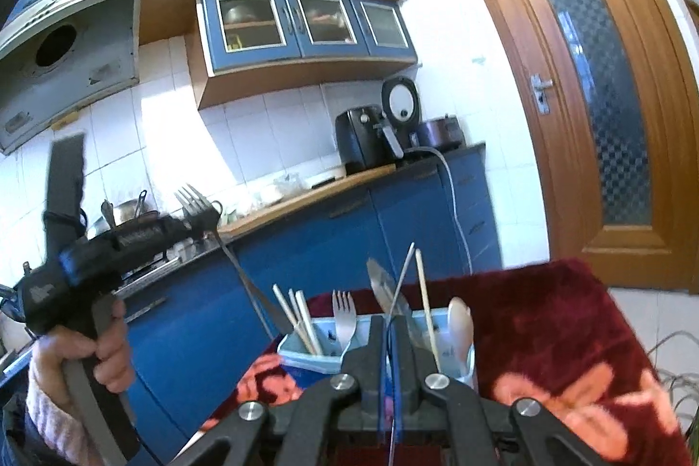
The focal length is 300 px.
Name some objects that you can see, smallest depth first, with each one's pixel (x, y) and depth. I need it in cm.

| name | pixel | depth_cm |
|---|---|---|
| light blue plastic basket | [306, 368] | 24.8 |
| blue wall cabinet | [201, 331] | 60.5 |
| blue wall cabinet | [413, 207] | 108.6 |
| black air fryer | [366, 139] | 115.8 |

